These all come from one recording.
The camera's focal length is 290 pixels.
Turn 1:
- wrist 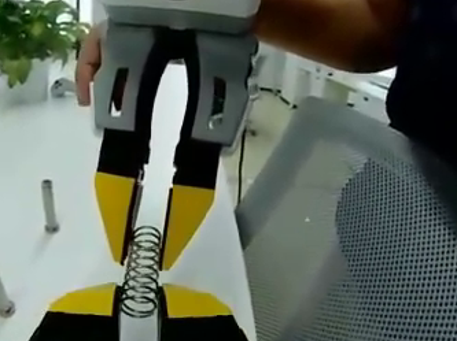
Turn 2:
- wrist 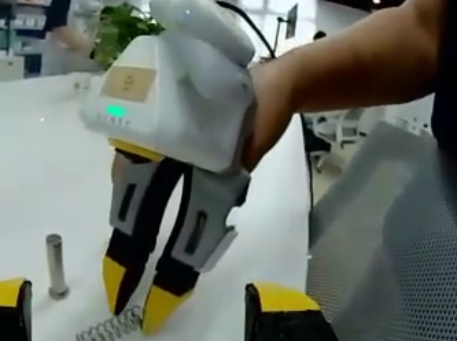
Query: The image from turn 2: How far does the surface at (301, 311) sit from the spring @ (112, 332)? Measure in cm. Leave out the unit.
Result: 14.7
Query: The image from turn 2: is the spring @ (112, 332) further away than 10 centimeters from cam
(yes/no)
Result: yes
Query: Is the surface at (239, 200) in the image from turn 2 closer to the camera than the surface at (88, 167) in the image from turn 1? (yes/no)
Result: yes
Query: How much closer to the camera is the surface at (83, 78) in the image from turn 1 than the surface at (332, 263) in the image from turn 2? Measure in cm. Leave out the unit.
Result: 17.2
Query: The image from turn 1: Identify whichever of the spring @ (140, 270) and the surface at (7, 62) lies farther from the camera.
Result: surface at (7, 62)
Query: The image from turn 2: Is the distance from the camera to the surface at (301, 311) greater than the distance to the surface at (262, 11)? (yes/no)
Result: no
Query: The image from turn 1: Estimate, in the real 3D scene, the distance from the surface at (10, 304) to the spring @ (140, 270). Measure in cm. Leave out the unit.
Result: 13.2
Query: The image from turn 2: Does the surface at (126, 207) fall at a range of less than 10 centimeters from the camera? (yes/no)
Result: no
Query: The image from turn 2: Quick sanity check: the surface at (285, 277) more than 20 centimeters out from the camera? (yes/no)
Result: yes
